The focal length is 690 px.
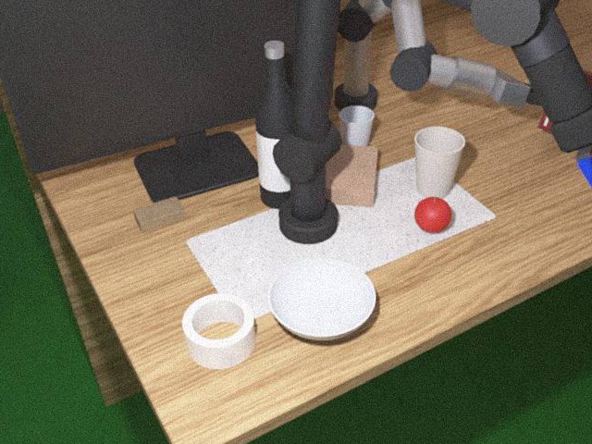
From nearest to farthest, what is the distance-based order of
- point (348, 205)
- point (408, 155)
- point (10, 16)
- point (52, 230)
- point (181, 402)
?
point (181, 402)
point (10, 16)
point (348, 205)
point (408, 155)
point (52, 230)

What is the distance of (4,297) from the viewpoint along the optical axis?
2349 millimetres

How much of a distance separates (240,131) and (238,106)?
0.15 m

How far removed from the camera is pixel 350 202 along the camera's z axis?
124.1 centimetres

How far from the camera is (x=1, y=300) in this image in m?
2.34

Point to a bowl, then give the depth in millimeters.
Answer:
(321, 298), 1071 millimeters

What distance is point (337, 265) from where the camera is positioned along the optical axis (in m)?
1.08

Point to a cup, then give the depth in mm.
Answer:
(437,165), 1195 mm

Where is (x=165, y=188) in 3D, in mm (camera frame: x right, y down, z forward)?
(-244, -63, 1285)

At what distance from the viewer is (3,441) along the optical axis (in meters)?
1.92

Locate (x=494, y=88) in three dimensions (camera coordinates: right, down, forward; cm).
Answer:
(36.4, -24.6, 127.6)

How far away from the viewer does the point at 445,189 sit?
124.2 centimetres

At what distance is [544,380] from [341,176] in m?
1.16

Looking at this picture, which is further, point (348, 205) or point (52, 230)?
point (52, 230)

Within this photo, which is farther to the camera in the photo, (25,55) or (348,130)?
(348,130)

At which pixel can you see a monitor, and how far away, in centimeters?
(138, 82), 118.5 centimeters

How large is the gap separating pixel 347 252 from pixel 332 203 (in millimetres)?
96

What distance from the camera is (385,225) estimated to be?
1205 millimetres

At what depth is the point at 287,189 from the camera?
121.7 cm

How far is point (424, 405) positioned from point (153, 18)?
1356 millimetres
